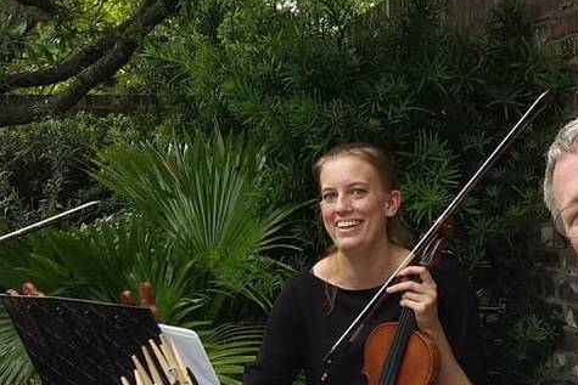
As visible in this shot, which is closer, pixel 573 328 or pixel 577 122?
pixel 577 122

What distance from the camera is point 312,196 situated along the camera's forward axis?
3341mm

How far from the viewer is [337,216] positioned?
249 cm

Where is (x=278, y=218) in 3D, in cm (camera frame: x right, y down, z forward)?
(-4, 9, 313)

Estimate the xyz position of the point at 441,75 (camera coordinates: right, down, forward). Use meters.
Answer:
(0.53, -0.41, 3.11)

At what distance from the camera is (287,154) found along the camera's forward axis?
3.29 metres

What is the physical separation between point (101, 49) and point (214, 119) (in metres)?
1.80

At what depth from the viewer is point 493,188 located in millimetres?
3185

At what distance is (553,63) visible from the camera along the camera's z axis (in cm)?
297

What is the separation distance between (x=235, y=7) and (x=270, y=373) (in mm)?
1762

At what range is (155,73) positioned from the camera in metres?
4.51

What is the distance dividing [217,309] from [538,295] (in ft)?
3.77

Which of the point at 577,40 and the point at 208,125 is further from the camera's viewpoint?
the point at 208,125

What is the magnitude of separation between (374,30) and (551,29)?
702 millimetres

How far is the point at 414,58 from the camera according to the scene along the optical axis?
328 centimetres

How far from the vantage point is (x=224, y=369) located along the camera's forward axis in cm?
269

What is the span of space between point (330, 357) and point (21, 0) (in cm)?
332

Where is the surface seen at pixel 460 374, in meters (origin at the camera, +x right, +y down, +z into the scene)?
(0.45, 0.48, 2.31)

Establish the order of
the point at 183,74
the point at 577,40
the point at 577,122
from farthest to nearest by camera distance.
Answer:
1. the point at 183,74
2. the point at 577,40
3. the point at 577,122

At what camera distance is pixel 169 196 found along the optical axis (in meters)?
3.21

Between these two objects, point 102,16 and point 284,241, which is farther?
point 102,16

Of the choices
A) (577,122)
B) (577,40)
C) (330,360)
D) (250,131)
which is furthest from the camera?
(250,131)

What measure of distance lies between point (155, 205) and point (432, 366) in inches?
53.4
